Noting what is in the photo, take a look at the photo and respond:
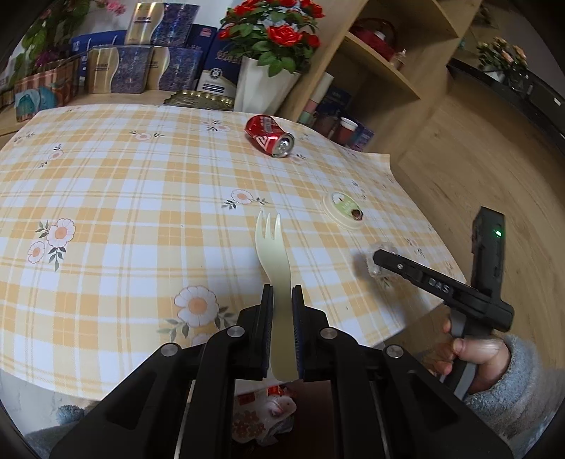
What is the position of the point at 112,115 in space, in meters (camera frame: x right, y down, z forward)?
(-0.350, -0.248, 0.297)

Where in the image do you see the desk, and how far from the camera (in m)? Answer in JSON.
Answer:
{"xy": [106, 198], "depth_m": 0.192}

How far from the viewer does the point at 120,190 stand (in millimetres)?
209

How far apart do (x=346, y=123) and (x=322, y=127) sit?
0.292 ft

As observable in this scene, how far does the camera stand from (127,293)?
5.82 inches

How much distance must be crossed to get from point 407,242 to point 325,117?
20.02 inches

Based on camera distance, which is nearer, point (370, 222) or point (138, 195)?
point (138, 195)

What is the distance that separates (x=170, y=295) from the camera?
16.7cm

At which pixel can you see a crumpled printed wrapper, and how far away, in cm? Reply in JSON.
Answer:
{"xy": [261, 413], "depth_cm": 32.3}

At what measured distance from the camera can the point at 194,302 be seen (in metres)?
0.174

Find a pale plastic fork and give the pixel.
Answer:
[273,247]

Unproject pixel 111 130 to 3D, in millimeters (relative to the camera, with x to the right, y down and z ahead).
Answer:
(-306, -189, 268)

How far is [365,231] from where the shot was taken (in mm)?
375

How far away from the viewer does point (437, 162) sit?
2.141 feet

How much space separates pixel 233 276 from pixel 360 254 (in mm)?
204

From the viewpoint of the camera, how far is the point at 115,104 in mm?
327

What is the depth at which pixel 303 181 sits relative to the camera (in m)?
0.393

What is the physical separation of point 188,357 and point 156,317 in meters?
0.113

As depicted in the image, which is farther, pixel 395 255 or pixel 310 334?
pixel 395 255

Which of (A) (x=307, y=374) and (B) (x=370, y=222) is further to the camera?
(B) (x=370, y=222)
